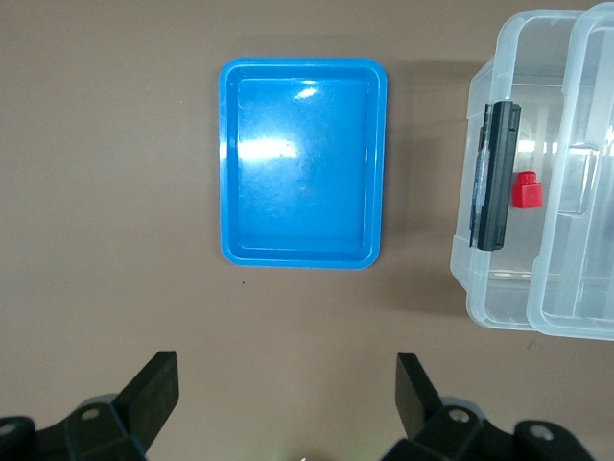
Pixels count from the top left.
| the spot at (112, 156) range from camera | 63.4 cm |
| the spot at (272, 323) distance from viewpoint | 66.5 cm |
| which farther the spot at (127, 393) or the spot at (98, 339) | the spot at (98, 339) |
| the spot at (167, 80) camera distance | 61.1 cm |
